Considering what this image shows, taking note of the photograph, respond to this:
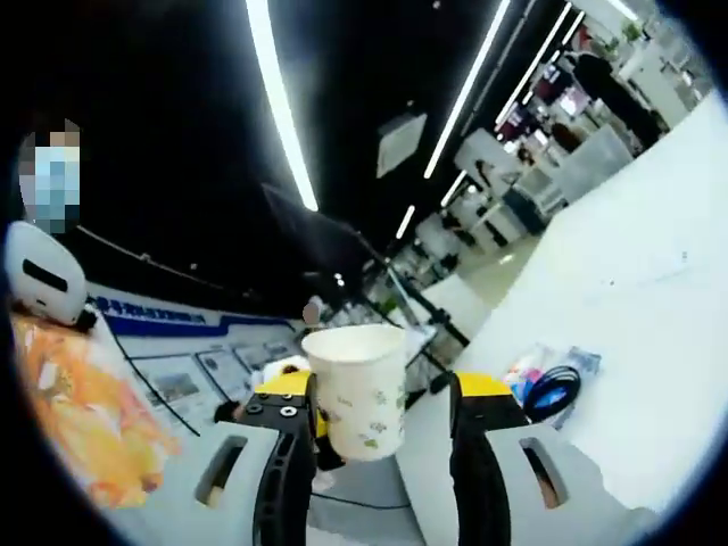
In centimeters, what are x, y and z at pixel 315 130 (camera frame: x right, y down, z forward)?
(-65.5, -143.6, 220.6)

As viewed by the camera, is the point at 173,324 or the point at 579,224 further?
the point at 173,324

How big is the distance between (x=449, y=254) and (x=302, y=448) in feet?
17.511

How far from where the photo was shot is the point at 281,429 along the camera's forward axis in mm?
62

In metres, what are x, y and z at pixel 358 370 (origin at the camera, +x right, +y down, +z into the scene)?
(-0.009, 0.049, 0.106)

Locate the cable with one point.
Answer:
[552, 393]

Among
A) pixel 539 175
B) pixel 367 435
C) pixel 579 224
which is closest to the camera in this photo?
pixel 367 435

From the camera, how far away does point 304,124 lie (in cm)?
203.0

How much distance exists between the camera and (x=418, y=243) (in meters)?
5.354

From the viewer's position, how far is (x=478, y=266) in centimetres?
512.0

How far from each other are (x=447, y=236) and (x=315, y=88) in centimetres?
414.5

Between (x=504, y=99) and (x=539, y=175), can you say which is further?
(x=504, y=99)

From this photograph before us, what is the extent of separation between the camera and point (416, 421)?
0.598m

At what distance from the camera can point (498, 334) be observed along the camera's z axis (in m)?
0.651

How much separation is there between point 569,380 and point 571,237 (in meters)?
0.610

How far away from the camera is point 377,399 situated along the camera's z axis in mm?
109

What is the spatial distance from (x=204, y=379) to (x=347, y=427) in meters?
2.135

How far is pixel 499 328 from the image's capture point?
26.69 inches
